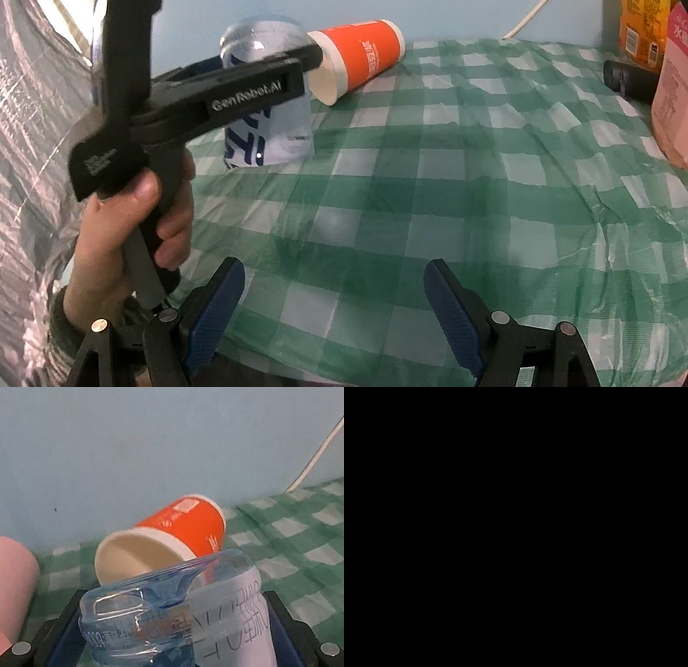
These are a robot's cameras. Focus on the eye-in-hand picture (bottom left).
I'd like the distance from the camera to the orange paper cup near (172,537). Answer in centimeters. Around 17.4cm
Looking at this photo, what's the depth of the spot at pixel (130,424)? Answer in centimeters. Around 26.3cm
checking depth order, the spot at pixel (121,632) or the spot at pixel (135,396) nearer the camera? The spot at pixel (121,632)
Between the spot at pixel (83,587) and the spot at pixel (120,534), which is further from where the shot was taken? The spot at pixel (83,587)
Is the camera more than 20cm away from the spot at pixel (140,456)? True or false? True
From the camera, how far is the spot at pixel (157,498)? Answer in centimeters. Around 31.7cm
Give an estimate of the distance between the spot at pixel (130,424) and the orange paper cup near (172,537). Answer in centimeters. Around 14.9cm
